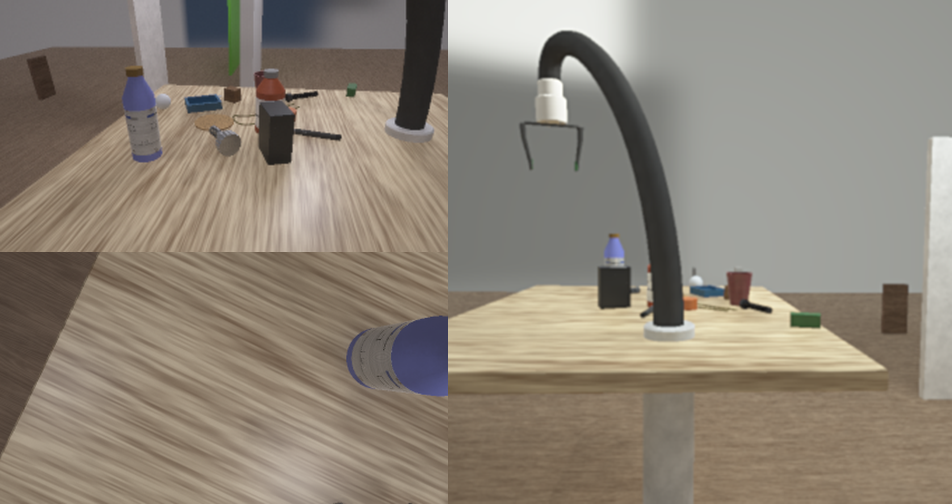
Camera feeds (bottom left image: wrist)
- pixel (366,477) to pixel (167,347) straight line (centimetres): 22.1
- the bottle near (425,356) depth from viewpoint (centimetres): 36.3
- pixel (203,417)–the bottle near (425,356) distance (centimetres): 20.6
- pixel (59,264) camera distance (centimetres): 106.4
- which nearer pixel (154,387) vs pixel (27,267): pixel (154,387)
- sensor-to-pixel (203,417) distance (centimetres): 49.1
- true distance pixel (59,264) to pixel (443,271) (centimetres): 78.7
